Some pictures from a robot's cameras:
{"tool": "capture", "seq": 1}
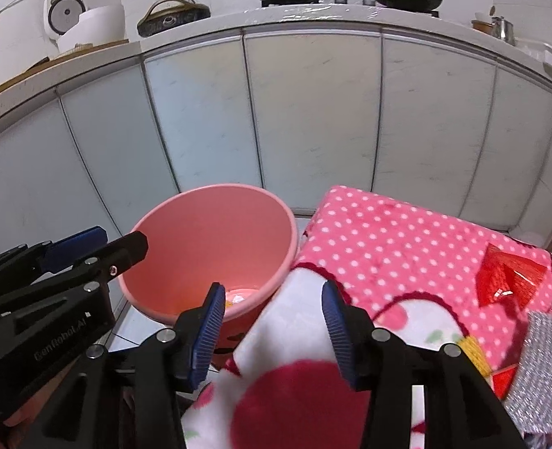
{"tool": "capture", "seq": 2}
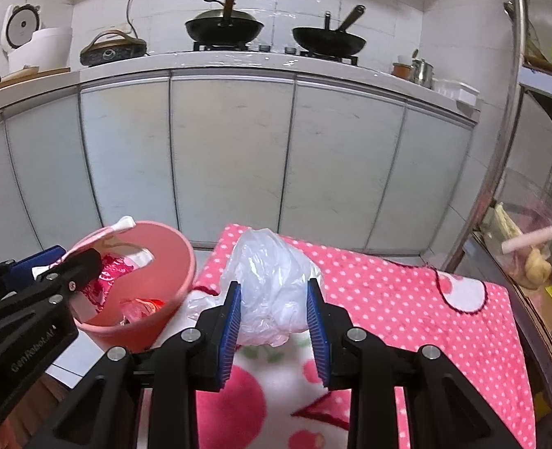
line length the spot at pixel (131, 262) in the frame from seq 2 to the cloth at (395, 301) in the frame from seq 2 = 0.315 meters.
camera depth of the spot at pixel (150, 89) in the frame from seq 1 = 0.726 meters.
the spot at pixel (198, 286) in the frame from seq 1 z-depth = 0.418 meters.
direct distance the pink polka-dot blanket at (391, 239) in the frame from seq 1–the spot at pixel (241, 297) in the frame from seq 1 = 0.310 meters.
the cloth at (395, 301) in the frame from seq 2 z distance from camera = 0.307 meters.
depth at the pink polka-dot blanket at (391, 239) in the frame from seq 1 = 0.259 meters.
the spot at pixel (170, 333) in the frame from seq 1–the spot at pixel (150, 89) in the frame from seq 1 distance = 0.926 meters.
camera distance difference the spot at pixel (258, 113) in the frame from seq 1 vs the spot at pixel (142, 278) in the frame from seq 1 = 0.448 meters.
